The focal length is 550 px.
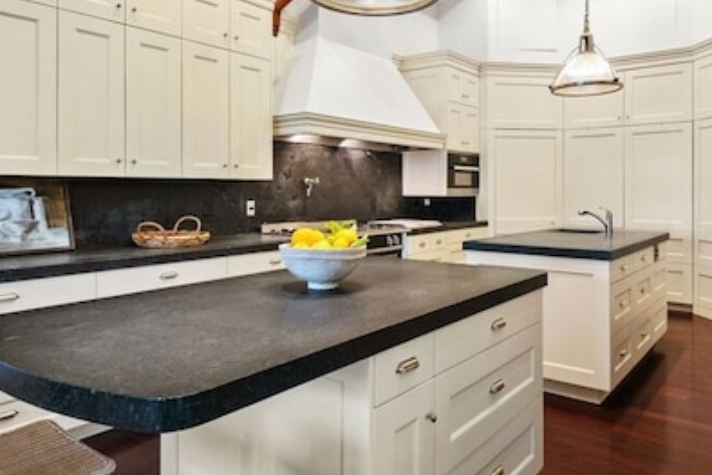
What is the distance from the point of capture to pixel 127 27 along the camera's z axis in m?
3.13

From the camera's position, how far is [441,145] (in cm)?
530

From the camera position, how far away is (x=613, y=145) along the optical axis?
220 inches

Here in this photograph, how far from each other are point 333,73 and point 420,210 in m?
2.18

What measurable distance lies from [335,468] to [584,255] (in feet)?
7.03

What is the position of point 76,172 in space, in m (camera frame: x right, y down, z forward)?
(-1.48, -0.36, 3.00)

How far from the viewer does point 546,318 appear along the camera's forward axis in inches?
130

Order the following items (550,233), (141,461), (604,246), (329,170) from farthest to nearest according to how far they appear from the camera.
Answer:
1. (329,170)
2. (550,233)
3. (604,246)
4. (141,461)

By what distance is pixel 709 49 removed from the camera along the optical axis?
4.82 meters

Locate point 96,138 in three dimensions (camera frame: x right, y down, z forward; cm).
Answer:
(-141, -56, 306)

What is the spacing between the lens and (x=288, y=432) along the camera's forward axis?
4.98 ft

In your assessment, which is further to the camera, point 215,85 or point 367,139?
point 367,139

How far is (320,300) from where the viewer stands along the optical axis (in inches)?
66.9

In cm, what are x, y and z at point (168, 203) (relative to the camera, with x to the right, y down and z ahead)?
(-124, -25, 375)

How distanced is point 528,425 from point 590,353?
120 cm

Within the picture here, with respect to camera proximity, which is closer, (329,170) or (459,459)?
(459,459)

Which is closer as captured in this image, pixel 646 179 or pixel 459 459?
pixel 459 459

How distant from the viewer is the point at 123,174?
3.20 m

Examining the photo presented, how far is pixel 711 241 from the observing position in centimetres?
498

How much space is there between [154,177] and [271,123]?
1.00 meters

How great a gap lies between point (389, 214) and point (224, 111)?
244cm

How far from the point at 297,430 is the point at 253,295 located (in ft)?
1.54

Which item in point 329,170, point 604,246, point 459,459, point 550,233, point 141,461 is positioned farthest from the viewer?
point 329,170
